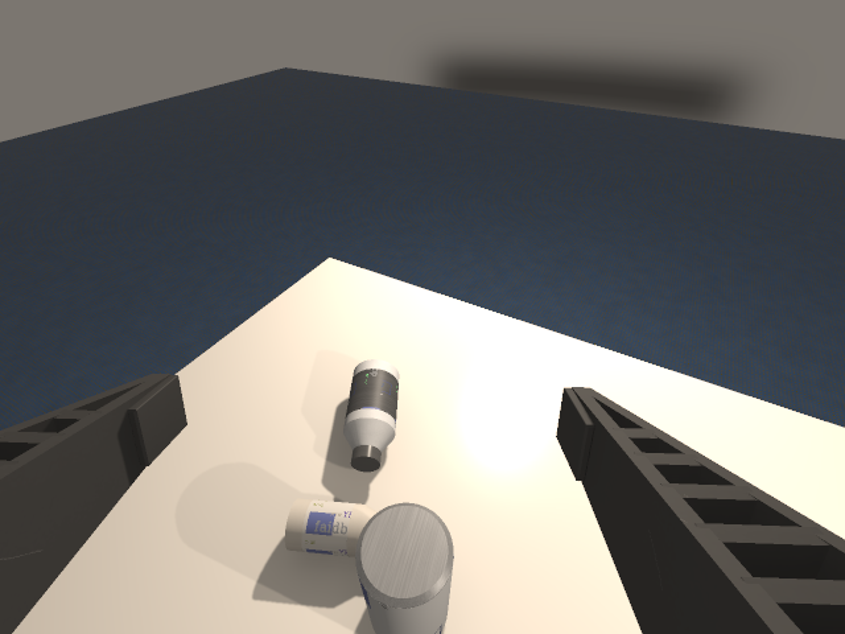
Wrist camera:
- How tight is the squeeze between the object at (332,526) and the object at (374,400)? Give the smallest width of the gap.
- 3.9 cm
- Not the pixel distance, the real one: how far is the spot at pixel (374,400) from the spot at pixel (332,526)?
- 13.0 cm
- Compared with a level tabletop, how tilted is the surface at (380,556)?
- 0 deg
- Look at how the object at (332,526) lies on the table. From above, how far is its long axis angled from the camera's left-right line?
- 5 deg
